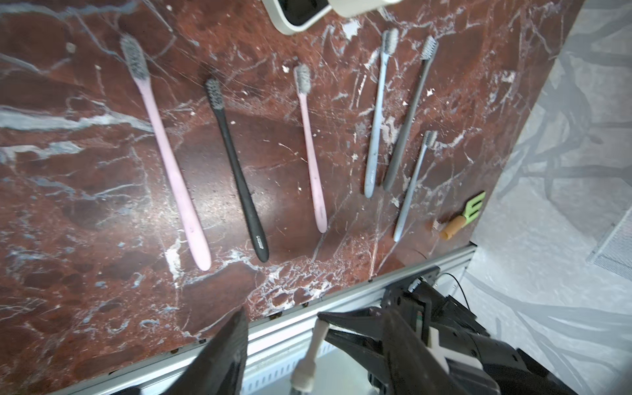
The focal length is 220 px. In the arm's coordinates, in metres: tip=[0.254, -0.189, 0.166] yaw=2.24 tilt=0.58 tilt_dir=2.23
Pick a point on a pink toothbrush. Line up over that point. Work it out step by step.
Pink toothbrush: at (132, 51)
Spot straight below the gripper: (225, 187)
Gap right in the picture ≈ -0.040 m
Gap up in the picture ≈ 0.102 m
Picture right, in the arm's axes = (cos(yaw), sin(yaw)) = (cos(2.24), sin(2.24)) = (-0.620, 0.784)
Picture up, in the arm's axes = (-sin(yaw), cos(yaw)) = (-0.784, -0.620)
Move = gap right × picture right + gap up × picture up = -0.040 × (-0.620, 0.784) + 0.102 × (-0.784, -0.620) = (-0.055, -0.095) m
New position = tip + move = (0.254, -0.189) + (-0.055, -0.095) = (0.199, -0.284) m
Length of the move = √((-0.055)² + (-0.095)²) = 0.110 m
Lined up to begin with (within 0.02 m)? 0.110 ≥ 0.02, so no
